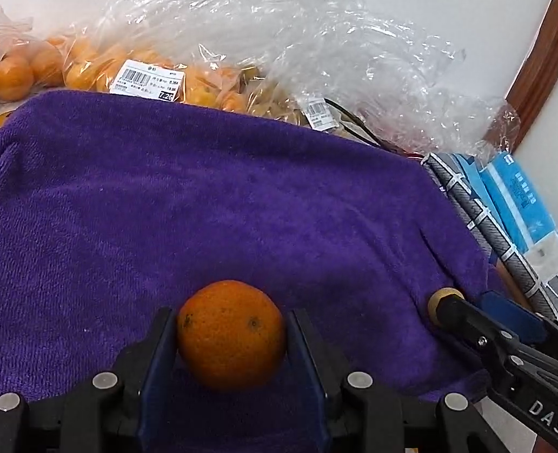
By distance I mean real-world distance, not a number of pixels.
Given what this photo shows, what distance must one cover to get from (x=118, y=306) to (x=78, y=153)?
0.326 ft

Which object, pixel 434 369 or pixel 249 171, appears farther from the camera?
pixel 249 171

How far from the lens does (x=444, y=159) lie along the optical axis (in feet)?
0.995

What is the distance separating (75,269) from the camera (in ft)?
0.406

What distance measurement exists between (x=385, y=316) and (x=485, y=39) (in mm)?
528

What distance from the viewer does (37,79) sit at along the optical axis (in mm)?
217

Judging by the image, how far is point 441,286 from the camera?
0.768 feet

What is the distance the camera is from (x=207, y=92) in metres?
0.255

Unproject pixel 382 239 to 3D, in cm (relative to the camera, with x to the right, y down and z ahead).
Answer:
(7.7, 1.0, 23.9)

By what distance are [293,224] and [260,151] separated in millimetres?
63

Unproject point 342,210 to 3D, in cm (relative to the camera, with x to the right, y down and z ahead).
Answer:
(4.8, -1.2, 24.8)

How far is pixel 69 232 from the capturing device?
133mm

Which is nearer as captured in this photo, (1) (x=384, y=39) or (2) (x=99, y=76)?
(2) (x=99, y=76)

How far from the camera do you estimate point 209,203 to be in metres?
0.199

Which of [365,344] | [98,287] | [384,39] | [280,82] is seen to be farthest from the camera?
[384,39]

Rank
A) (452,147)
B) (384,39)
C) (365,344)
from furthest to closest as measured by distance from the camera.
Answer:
(452,147), (384,39), (365,344)

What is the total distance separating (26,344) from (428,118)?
49.1 centimetres

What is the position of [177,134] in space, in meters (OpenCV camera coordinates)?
(-0.067, -0.062, 0.209)

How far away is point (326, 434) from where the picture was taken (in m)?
0.067

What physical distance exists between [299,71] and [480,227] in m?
0.234

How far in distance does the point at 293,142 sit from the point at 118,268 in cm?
16.3

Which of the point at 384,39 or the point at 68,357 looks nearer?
the point at 68,357

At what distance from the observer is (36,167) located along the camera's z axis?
0.136 m
